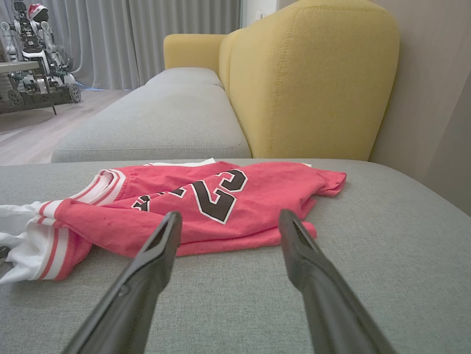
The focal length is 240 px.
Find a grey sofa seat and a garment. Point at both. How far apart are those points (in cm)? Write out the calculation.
Grey sofa seat: at (442, 278), depth: about 24.5 cm
Garment: at (228, 198), depth: about 28.7 cm
Difference across the image: about 23.8 cm
Depth difference = 28.7 - 24.5 = 4.2 cm
Straight-line distance = sqrt(difference across the image^2 + depth difference^2) = sqrt(23.8^2 + 4.2^2) = 24.2 cm
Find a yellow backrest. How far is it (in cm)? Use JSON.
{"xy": [311, 57], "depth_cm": 51.7}
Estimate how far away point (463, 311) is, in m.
0.216
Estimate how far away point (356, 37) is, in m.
0.502
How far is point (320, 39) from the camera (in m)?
0.502
